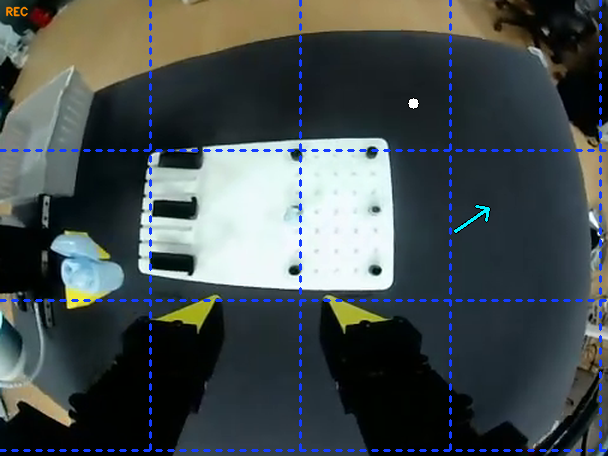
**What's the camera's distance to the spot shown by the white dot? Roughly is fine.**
Approximately 279 millimeters

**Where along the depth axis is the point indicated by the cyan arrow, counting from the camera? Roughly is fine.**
Approximately 257 millimeters

